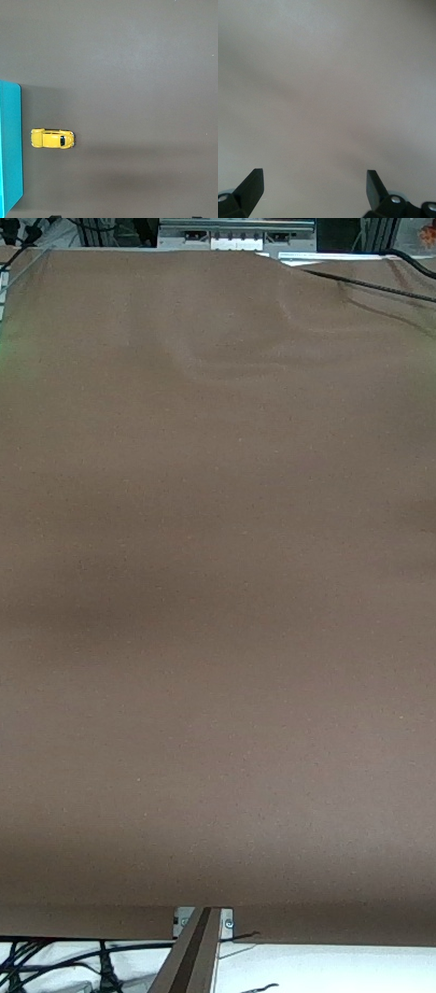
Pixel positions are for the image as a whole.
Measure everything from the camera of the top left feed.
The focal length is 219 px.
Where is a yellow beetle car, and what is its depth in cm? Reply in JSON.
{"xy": [52, 138], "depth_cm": 52.9}
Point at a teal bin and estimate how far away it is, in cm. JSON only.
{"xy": [11, 146], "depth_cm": 49.9}
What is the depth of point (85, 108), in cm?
54.3
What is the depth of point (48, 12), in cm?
49.3
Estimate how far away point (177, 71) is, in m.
0.526
